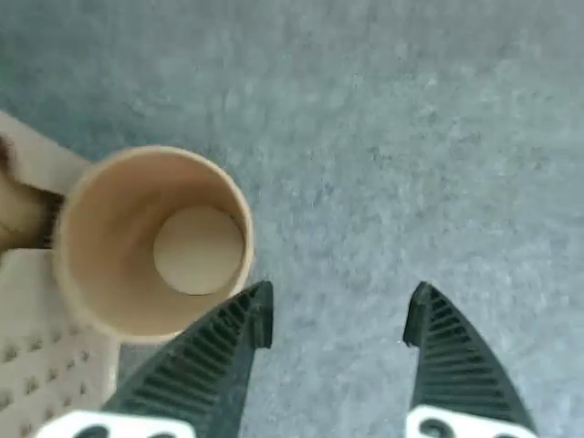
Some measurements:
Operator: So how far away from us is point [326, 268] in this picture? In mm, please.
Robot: about 244 millimeters
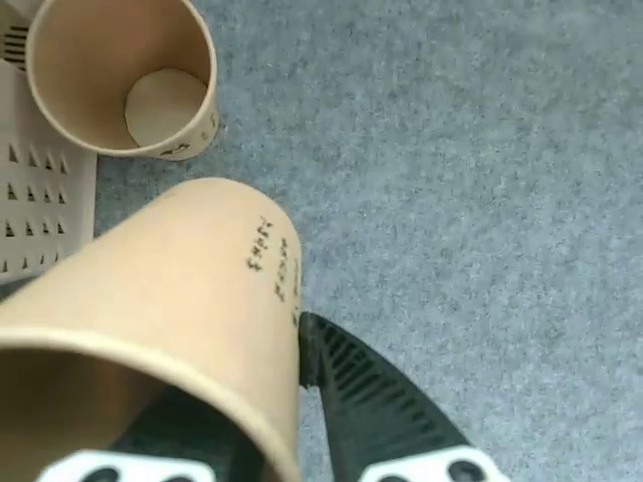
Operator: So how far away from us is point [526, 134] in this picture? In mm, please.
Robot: about 288 millimeters
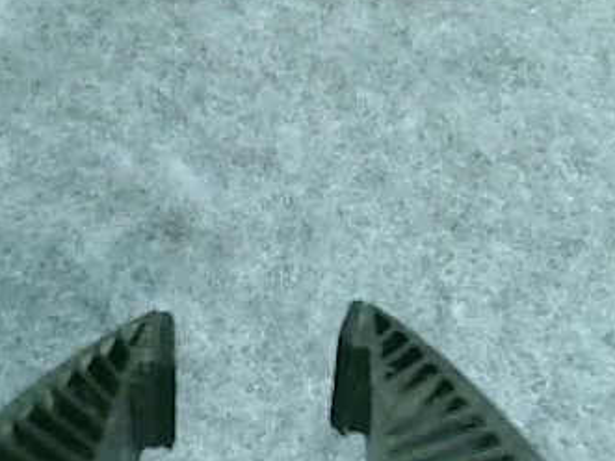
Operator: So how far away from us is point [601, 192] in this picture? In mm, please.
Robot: about 210 millimeters
